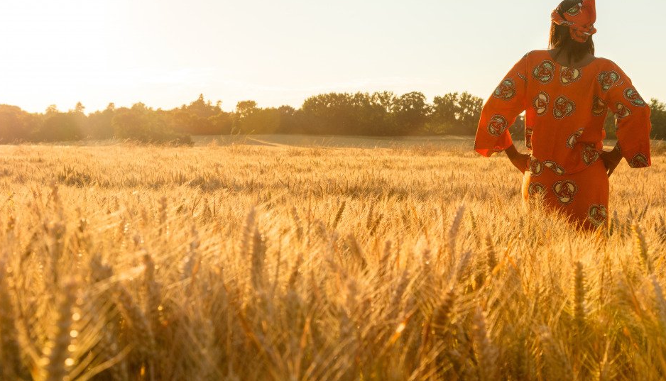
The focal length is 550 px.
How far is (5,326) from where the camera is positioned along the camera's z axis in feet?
2.57

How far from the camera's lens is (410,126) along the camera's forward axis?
1871 inches

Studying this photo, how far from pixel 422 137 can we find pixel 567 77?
40.2m

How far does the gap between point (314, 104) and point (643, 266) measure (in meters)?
47.6

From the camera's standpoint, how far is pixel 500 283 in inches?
55.1

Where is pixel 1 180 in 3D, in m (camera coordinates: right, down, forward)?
(-3.22, -0.10, 5.31)

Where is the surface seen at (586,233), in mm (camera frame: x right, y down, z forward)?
(1049, 179, 2317)

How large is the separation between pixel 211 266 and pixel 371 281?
0.33m

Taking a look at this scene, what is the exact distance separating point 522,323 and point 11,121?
50.5m

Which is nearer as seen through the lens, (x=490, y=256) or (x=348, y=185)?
(x=490, y=256)

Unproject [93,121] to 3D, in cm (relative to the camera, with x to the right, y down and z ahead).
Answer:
(-1932, -555, 4404)

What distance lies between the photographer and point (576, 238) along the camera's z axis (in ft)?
6.97

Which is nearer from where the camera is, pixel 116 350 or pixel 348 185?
pixel 116 350

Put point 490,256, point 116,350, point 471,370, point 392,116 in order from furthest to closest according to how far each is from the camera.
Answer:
point 392,116 → point 490,256 → point 471,370 → point 116,350

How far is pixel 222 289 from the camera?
3.39ft

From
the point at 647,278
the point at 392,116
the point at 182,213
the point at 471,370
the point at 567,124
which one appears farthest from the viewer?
the point at 392,116

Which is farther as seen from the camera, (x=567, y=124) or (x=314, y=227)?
(x=567, y=124)

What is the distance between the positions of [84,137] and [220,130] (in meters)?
10.9

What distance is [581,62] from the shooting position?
11.3ft

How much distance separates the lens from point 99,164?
25.0ft

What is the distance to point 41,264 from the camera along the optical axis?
1.10 meters

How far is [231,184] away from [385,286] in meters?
4.46

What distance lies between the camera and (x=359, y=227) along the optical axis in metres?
2.15
